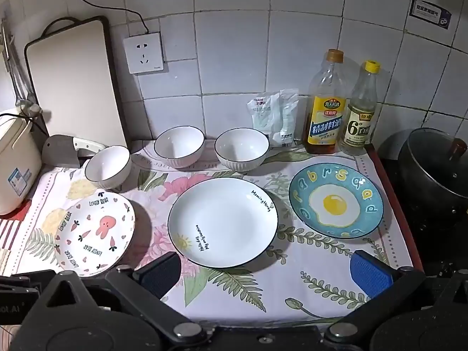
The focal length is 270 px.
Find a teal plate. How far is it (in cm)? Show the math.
Pixel: (335, 200)
Opposite edges: (290, 185), (382, 216)
Size in pixels = sqrt((382 - 290)**2 + (216 - 185)**2) = 97 px
True size ~ 20.2 cm
Distance from the camera = focal length * true size / size in pixels = 270 * 20.2 / 97 = 56.2 cm
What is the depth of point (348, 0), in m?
0.413
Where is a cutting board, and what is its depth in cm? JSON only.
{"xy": [73, 78], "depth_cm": 46.6}
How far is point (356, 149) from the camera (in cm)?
64.5
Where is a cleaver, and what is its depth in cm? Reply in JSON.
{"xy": [63, 150], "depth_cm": 56.9}
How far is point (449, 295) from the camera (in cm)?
6.4
